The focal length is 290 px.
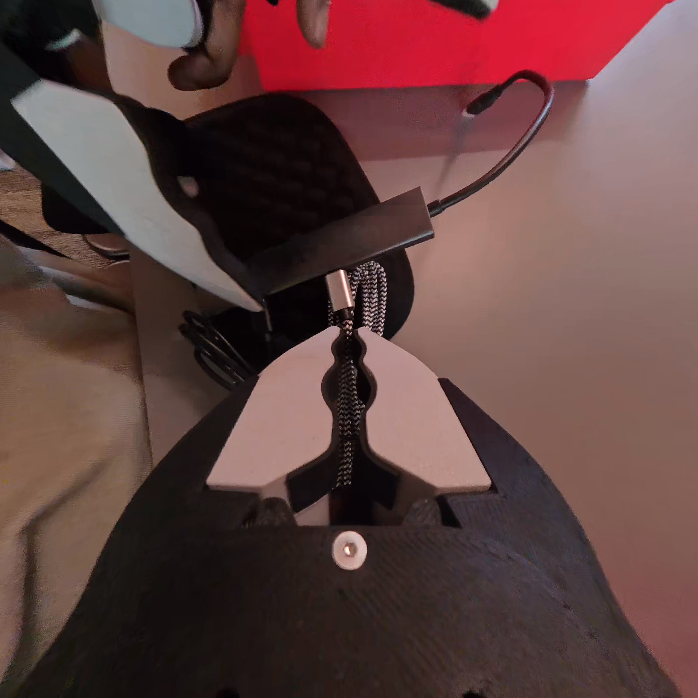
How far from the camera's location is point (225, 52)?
0.386 feet

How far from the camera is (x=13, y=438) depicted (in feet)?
0.458

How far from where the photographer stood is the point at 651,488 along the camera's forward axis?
18.8 cm

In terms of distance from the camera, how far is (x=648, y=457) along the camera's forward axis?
0.191m

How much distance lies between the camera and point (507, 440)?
0.246ft

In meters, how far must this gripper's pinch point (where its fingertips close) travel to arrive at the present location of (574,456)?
0.170

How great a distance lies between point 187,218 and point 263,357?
0.264ft

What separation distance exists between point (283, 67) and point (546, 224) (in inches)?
8.35

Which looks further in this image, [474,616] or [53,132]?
[53,132]

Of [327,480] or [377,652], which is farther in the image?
[327,480]

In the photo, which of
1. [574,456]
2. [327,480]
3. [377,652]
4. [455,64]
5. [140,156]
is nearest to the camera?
[377,652]

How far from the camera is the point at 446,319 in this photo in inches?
7.70

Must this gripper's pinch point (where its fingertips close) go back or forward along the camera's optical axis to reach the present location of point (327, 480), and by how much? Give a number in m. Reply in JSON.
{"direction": "back", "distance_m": 0.071}

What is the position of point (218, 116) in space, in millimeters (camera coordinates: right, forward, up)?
(-81, 182, 144)

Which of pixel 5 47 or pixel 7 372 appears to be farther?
pixel 7 372

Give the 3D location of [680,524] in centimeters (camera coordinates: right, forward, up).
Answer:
(21.0, 18.6, -11.1)

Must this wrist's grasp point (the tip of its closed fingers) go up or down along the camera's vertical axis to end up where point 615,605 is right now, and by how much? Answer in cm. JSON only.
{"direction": "down", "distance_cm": 4.9}

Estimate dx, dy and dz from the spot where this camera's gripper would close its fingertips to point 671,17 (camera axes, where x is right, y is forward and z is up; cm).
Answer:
(28.8, 11.7, 28.8)

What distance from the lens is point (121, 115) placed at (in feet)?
0.286

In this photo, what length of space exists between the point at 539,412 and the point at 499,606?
0.583 feet

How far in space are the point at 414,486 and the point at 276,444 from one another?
3.4 centimetres

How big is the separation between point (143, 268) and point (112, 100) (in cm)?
11.6

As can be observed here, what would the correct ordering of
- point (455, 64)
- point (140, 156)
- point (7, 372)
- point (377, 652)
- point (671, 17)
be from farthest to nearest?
point (671, 17) > point (455, 64) > point (7, 372) > point (140, 156) > point (377, 652)

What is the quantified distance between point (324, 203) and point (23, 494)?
21.0cm

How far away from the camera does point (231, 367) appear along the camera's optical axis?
0.152 meters

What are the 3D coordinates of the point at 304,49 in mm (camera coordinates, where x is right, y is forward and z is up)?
(-28, 185, 189)

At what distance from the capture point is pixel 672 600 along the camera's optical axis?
6.97 inches
